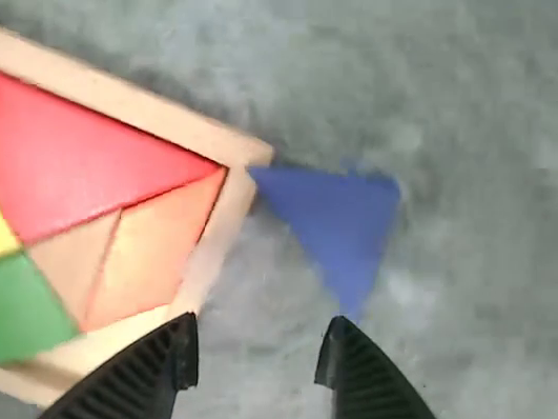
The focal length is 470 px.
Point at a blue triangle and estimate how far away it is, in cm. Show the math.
Pixel: (339, 216)
Edge pixels: (302, 246), (394, 182)
Size in the image = sqrt((394 - 302)^2 + (246 - 182)^2) = 112 px
True size ≈ 3.5 cm
Depth = focal length * true size / size in the image = 470 * 3.5 / 112 = 14.7 cm
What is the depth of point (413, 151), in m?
0.145
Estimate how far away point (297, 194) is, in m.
0.146
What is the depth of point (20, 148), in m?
0.141
